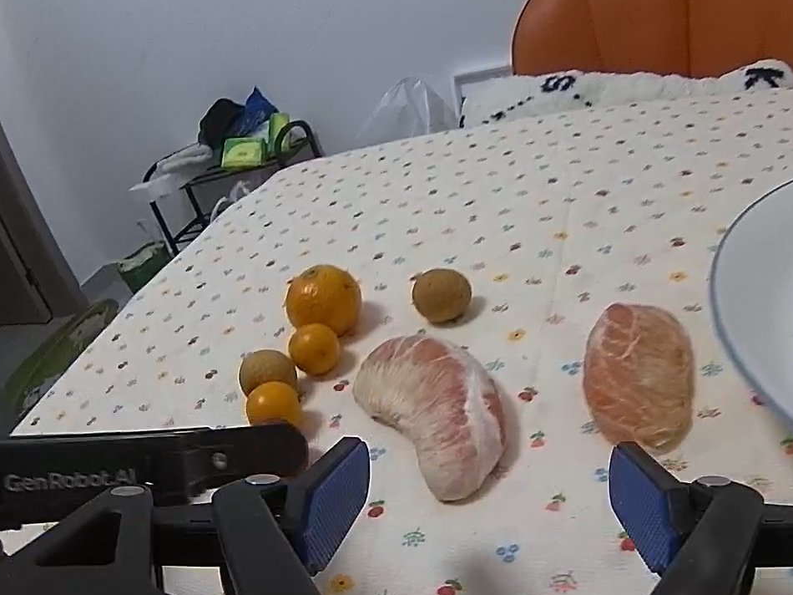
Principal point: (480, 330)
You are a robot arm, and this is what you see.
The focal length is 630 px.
> With the camera at the origin and axes x right, y down, z forward, what are the coordinates of the peeled pomelo segment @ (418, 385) in cm?
-2.6, 3.2, 23.5
